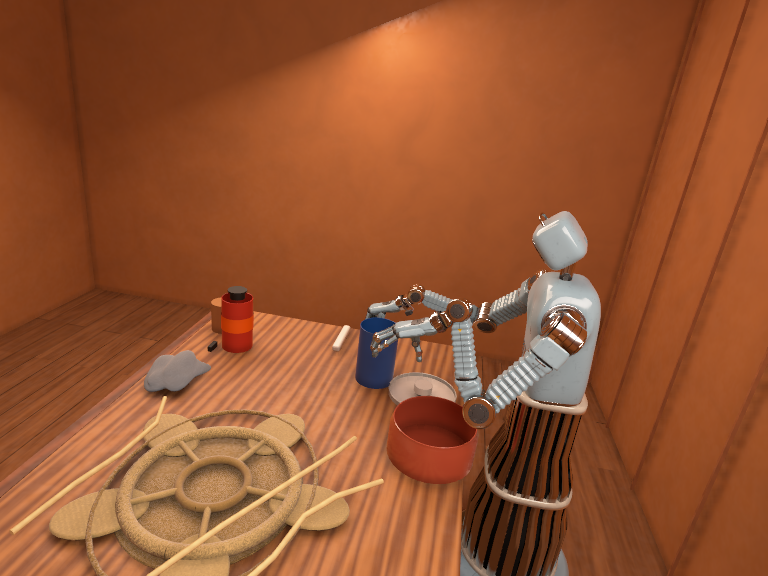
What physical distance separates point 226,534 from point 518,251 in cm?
272.0

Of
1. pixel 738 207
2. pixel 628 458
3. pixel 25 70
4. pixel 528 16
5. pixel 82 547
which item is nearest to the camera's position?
pixel 82 547

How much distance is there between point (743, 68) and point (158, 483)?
2792 millimetres

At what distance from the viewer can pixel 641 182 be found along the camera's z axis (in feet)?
10.439

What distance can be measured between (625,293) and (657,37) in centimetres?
150.7

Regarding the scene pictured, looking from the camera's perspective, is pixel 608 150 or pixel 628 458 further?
pixel 608 150

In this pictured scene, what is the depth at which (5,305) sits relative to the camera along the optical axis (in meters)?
3.320

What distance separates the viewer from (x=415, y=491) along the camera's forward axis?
1455mm

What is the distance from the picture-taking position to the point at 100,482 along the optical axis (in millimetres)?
1360

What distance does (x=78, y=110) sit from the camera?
363.3 cm

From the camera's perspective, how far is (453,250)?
3.537 metres

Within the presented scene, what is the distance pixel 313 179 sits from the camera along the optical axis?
352.5cm

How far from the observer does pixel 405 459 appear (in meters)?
1.498

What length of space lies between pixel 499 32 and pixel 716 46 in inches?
44.87

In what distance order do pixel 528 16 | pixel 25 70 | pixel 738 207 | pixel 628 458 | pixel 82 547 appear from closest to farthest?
pixel 82 547
pixel 738 207
pixel 628 458
pixel 528 16
pixel 25 70

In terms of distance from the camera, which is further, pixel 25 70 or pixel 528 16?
pixel 25 70

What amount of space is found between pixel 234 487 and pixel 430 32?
279.7 centimetres

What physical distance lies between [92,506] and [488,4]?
3117 mm

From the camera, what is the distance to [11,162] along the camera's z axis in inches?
125.67

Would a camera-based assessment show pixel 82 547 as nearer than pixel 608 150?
Yes

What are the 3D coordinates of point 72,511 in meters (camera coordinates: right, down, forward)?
(-0.768, 0.551, 1.241)

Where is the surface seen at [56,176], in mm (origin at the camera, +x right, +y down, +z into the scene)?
(-2317, -789, 3565)

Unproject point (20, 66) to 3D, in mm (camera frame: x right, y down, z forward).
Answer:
(-2269, -1383, 3145)
